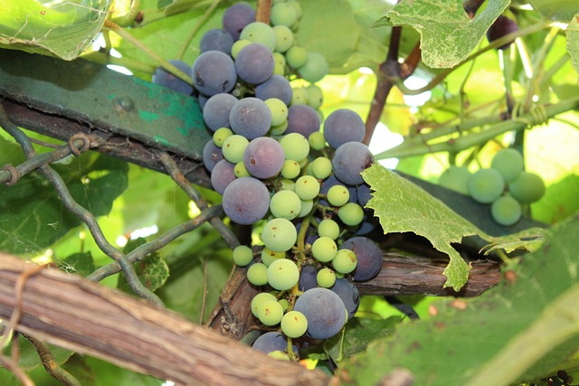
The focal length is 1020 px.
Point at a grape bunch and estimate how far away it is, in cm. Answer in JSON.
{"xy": [498, 185], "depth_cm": 42.2}
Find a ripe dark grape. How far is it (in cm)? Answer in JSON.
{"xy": [246, 201], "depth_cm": 32.8}
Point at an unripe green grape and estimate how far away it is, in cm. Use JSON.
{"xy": [486, 185], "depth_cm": 42.1}
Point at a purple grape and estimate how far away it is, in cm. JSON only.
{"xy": [321, 312], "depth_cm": 31.1}
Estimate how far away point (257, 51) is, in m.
0.356
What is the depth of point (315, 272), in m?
0.335
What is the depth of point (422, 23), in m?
0.341
